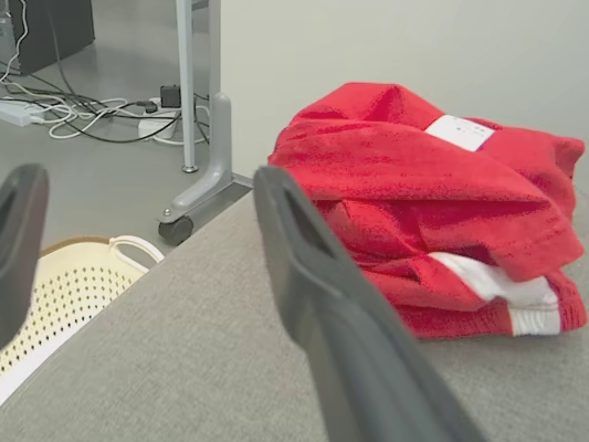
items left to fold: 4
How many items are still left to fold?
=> 4 items
For this image, determine the depth of point column 154, row 282. I need it in millimetres. Number only.
=> 377
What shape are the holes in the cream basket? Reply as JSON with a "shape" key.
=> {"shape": "round"}
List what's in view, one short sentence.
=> There's red and white fabric on a grey surface, a cream basket, cables on the floor, a caster-footed panel, a dark box and gripper fingers.
Find the depth of point column 75, row 146. I need it in millimetres. Number only.
=> 1324
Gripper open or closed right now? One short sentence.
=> The gripper is open.
